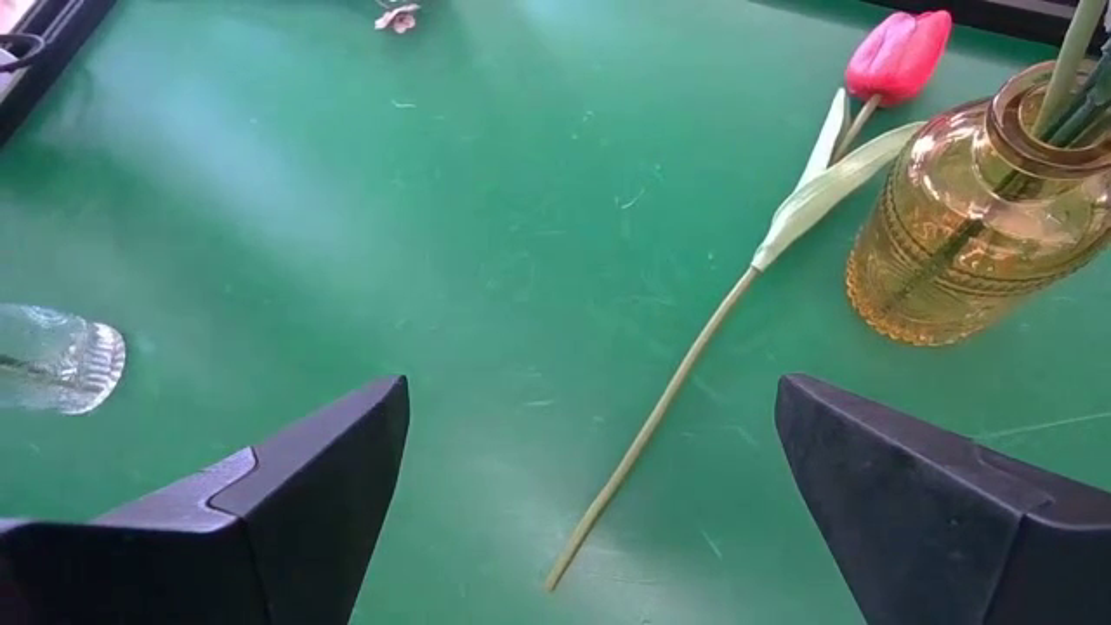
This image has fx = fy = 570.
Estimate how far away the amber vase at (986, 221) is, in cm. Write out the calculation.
True span ~ 6.3 cm
Edge pixels: (926, 126), (1032, 293)
Apparent span = sqrt((1032 - 926)**2 + (293 - 126)**2) = 198 px
Depth = focal length * true span / apparent span = 570 * 6.3 / 198 = 18.1 cm
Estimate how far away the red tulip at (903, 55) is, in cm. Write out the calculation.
True span ~ 3.5 cm
Edge pixels: (868, 36), (932, 70)
Apparent span = sqrt((932 - 868)**2 + (70 - 36)**2) = 72 px
Depth = focal length * true span / apparent span = 570 * 3.5 / 72 = 27.7 cm
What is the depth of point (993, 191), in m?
0.16
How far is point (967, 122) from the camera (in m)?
0.17
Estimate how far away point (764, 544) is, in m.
0.24
